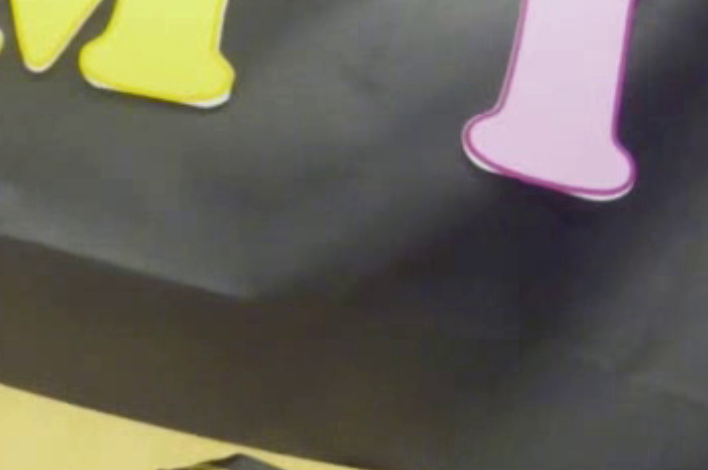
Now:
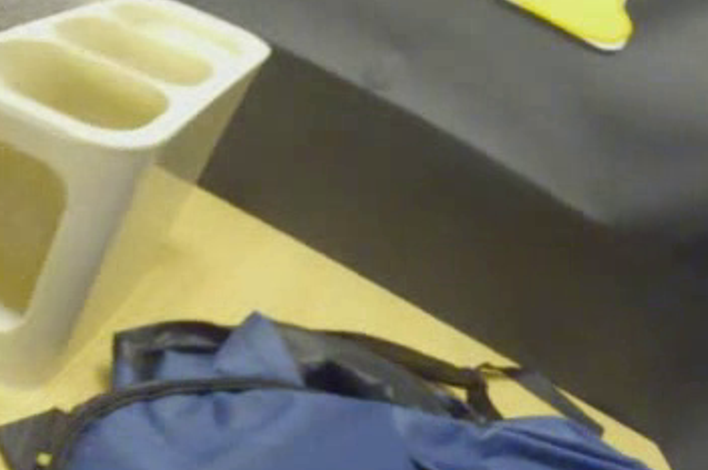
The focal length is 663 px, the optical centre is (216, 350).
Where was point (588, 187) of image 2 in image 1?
[223, 264]
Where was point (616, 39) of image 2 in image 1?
[218, 91]
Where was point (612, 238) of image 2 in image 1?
[273, 303]
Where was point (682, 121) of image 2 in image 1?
[316, 154]
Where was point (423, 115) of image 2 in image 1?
[43, 234]
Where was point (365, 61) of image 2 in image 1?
out of view
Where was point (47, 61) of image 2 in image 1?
out of view
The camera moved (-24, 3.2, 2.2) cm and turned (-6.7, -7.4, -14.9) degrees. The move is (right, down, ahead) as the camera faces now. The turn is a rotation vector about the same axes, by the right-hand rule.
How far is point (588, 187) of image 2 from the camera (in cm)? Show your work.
Match in image 1: (223, 264)
Lens distortion: too large to triangulate
Depth ≈ 54.7 cm
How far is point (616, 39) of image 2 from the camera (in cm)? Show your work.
Match in image 1: (218, 91)
Lens distortion: too large to triangulate
Depth ≈ 49.0 cm
